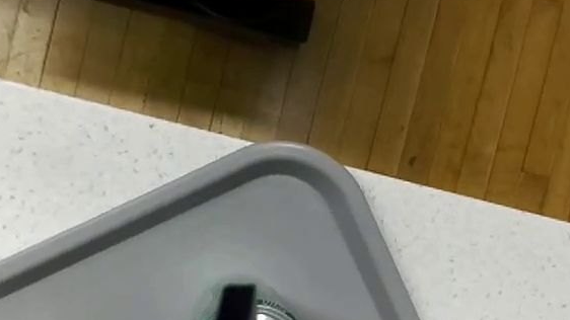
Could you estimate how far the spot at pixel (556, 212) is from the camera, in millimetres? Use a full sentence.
The spot at pixel (556, 212) sits 1398 mm from the camera.

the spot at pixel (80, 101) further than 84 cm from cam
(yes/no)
No.

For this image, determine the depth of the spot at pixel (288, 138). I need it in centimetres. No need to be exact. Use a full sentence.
The spot at pixel (288, 138) lies at roughly 134 cm from the camera.

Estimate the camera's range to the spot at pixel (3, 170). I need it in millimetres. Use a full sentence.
The spot at pixel (3, 170) appears at a camera distance of 443 mm.

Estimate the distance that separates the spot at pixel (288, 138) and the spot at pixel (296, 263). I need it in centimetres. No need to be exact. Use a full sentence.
Between the spot at pixel (288, 138) and the spot at pixel (296, 263), the distance is 88 cm.

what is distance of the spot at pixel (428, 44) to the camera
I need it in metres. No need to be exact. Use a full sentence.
From where the picture was taken, the spot at pixel (428, 44) is about 1.37 m away.

